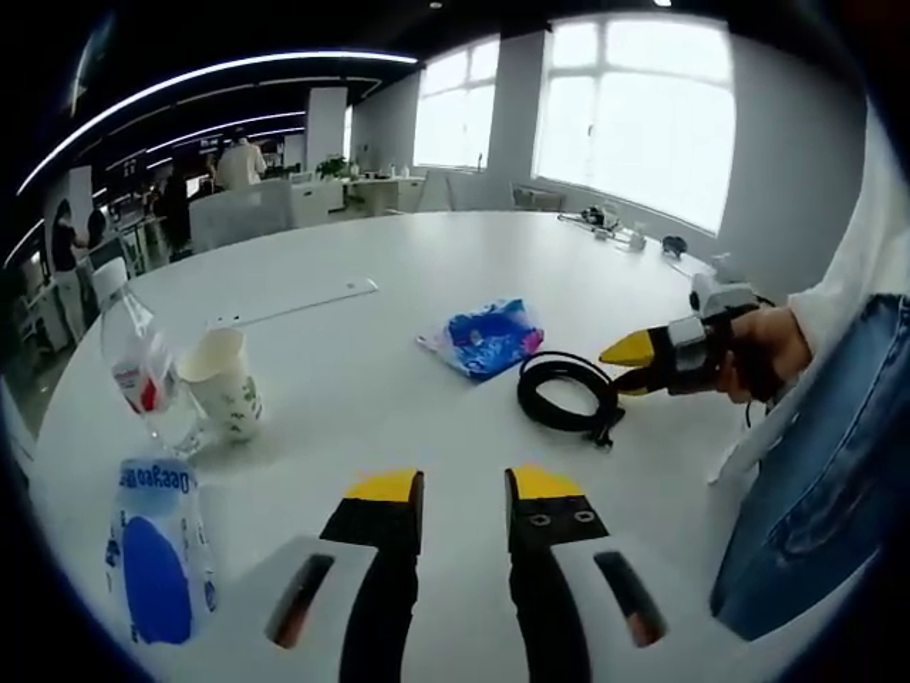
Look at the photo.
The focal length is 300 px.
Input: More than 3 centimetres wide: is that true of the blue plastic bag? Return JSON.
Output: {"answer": true}
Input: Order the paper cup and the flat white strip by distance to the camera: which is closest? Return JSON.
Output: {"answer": "paper cup"}
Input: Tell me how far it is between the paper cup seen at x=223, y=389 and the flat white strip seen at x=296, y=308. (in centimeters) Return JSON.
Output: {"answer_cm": 25.8}
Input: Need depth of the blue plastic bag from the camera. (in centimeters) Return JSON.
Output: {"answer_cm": 35.1}
